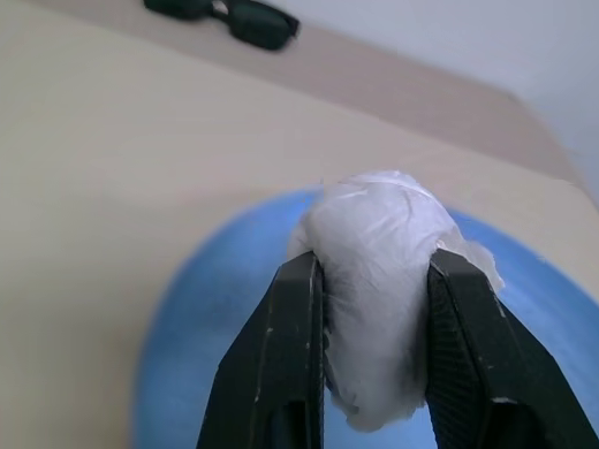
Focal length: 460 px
distance from camera to the spot at pixel (x=248, y=269) = 0.168 m
depth to the spot at pixel (x=383, y=385) = 0.078 m
camera range to the spot at pixel (x=295, y=231) = 0.096 m
depth at the spot at pixel (x=399, y=174) = 0.100 m
